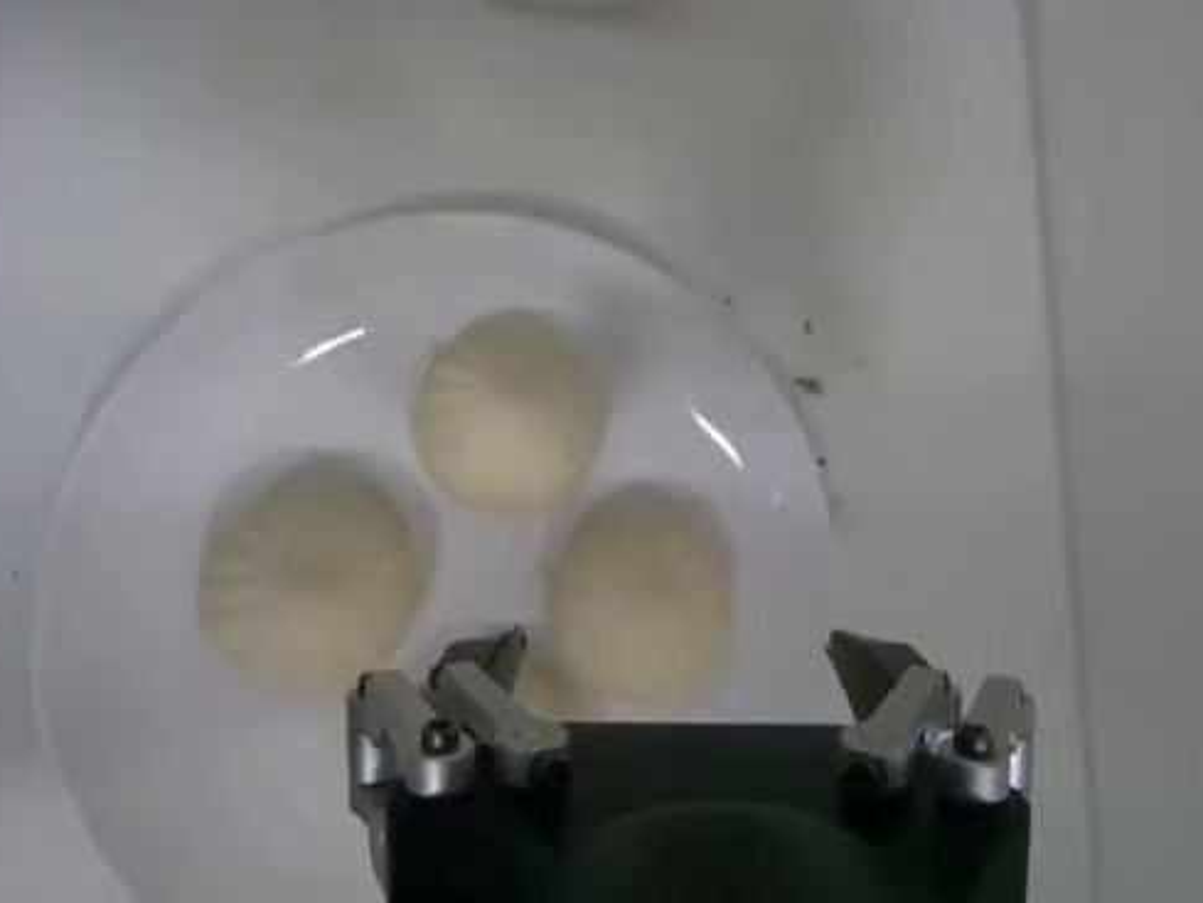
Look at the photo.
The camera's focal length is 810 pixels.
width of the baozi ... 8.0 centimeters
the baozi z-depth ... 33.5 centimeters
